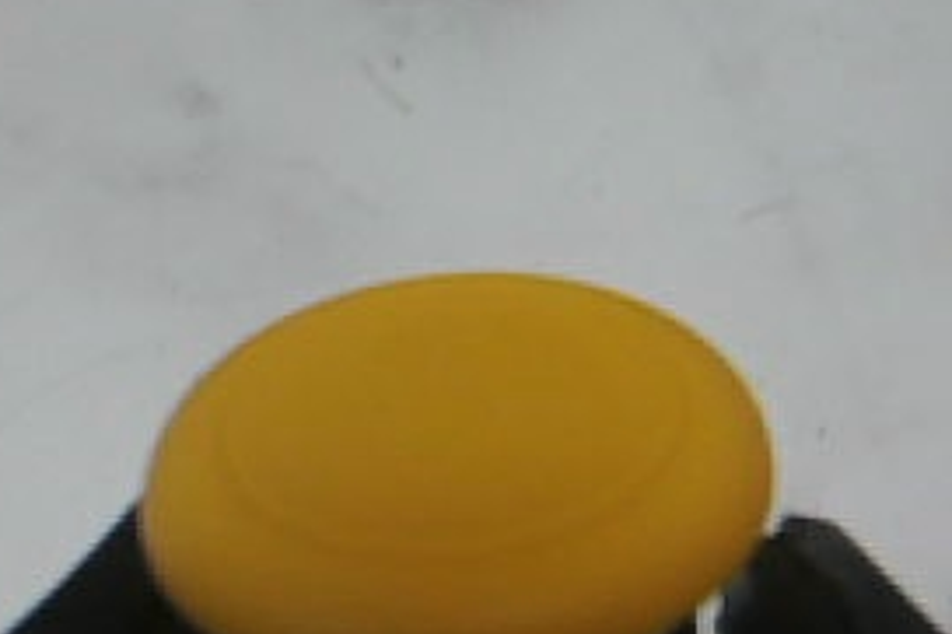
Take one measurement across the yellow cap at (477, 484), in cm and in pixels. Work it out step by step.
Real size ≈ 3.9 cm
Opposite edges: (154, 565), (761, 413)
Size in the image = sqrt((761 - 154)^2 + (565 - 413)^2) = 626 px
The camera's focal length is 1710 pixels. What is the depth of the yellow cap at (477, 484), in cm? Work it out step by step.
Distance = focal length * real size / size in the image = 1710 * 3.9 / 626 = 10.7 cm
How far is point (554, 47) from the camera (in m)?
0.276
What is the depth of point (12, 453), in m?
0.244
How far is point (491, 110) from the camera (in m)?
0.271
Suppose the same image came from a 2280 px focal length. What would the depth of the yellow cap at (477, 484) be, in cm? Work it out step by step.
Distance = focal length * real size / size in the image = 2280 * 3.9 / 626 = 14.2 cm
